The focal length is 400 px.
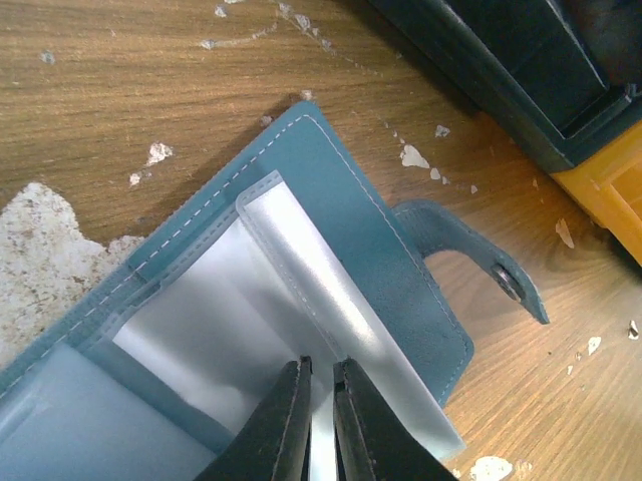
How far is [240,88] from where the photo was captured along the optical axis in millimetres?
92

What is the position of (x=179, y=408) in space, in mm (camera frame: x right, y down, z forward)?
(-28, 33, 78)

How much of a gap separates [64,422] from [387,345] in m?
0.073

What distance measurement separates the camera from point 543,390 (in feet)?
0.590

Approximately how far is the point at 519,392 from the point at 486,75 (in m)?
0.133

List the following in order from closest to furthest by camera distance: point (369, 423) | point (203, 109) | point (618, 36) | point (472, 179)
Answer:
point (369, 423) → point (203, 109) → point (618, 36) → point (472, 179)

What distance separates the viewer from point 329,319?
0.098 meters

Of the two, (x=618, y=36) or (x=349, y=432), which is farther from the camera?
(x=618, y=36)

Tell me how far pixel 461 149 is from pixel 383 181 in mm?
44

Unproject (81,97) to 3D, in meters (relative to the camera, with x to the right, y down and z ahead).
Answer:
(-0.045, -0.028, 0.073)

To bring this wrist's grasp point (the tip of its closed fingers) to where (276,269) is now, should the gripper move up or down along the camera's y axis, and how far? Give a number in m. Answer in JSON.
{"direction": "up", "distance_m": 0.029}

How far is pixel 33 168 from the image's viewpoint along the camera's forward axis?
6.9 cm

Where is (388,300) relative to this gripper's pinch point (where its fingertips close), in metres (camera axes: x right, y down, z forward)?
(0.019, -0.018, 0.018)

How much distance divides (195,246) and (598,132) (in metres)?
0.120

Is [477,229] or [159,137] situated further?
[477,229]

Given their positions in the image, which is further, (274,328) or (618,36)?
(618,36)

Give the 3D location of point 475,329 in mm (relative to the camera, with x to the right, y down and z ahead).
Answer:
(59, 32, 148)

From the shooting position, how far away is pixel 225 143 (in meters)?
0.090

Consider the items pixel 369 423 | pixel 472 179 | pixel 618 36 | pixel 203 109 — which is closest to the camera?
pixel 369 423

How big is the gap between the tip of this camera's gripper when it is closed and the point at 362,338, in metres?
0.016

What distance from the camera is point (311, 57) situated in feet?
0.343

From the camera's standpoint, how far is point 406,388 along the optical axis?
0.351ft

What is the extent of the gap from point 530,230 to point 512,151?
3.6 centimetres

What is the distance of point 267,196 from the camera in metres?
0.085

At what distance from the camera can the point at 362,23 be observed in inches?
4.56

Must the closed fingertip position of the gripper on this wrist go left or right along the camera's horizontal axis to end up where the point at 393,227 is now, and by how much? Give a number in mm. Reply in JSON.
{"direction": "right", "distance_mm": 21}

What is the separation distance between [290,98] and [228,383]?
2.76 inches
